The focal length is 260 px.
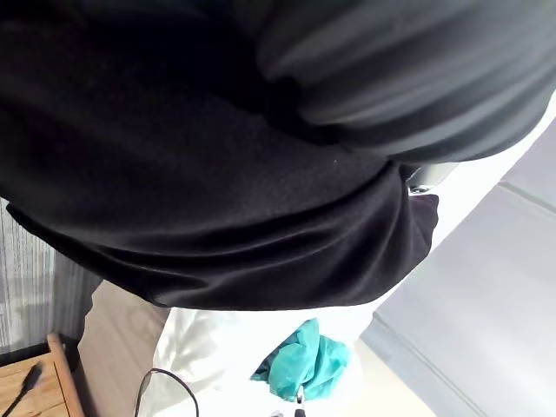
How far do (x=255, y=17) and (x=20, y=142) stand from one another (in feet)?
0.25

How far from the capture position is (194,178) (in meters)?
0.07

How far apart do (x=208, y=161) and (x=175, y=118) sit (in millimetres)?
13

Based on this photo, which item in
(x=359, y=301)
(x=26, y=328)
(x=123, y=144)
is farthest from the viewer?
(x=26, y=328)

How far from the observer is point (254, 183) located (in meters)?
0.07

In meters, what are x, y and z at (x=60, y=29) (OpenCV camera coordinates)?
(-0.055, -0.045, 0.063)

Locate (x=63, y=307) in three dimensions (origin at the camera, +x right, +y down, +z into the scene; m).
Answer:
(-0.797, 0.327, 0.941)

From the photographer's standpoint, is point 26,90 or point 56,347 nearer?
point 26,90

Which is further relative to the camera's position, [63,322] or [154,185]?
[63,322]

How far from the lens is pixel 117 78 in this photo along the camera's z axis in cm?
6.5

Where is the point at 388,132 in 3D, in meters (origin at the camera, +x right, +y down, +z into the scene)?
(0.026, -0.021, 0.066)

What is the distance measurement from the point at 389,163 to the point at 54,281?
1127mm

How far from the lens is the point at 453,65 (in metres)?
0.05

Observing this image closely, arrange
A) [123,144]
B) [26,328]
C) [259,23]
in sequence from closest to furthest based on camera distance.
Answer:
[259,23] → [123,144] → [26,328]

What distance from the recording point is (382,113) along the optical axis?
0.199 ft

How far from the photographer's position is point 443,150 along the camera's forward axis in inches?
2.83

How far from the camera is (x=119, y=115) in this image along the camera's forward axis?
0.07 meters

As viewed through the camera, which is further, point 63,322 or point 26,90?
point 63,322

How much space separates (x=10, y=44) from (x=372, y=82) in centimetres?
8.7

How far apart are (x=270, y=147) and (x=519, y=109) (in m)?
0.06

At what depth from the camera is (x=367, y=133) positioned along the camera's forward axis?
0.07 metres

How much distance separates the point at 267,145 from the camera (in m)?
0.07

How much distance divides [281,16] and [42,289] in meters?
1.15
